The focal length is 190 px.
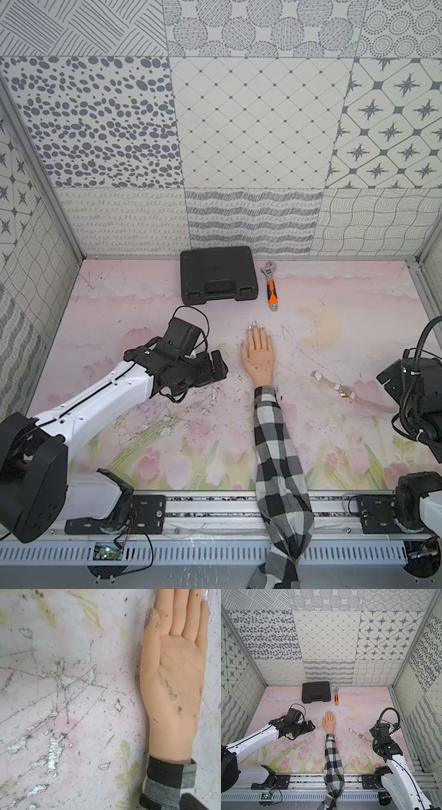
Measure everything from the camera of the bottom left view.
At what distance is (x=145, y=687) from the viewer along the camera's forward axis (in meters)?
0.190

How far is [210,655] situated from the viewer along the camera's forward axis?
10.94 inches

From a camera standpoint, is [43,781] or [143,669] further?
[143,669]

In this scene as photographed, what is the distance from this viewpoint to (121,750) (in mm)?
211

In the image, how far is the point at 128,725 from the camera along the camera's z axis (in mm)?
213

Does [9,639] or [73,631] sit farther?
[73,631]

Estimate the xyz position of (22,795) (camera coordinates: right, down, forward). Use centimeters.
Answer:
(-7.8, 7.9, 15.5)

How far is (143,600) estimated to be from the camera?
0.200 m

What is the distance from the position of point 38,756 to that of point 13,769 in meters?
0.022

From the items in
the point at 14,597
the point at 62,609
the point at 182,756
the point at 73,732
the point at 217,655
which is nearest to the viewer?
the point at 14,597

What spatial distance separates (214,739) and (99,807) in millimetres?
211

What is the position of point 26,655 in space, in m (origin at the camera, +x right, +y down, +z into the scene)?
(-0.068, -0.033, 0.143)

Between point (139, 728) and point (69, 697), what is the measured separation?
0.094 metres

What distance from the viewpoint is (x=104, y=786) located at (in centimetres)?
20.5

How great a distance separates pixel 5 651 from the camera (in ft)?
0.441

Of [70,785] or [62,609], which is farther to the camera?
[70,785]

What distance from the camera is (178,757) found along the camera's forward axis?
0.666 feet

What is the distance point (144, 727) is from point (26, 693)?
139mm

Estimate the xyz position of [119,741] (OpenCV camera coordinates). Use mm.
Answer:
(8, 44, 208)

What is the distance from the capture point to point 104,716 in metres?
0.193

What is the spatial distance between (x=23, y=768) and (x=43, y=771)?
18mm

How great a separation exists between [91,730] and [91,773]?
0.043m

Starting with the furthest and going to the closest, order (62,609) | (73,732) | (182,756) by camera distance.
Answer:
(182,756), (73,732), (62,609)
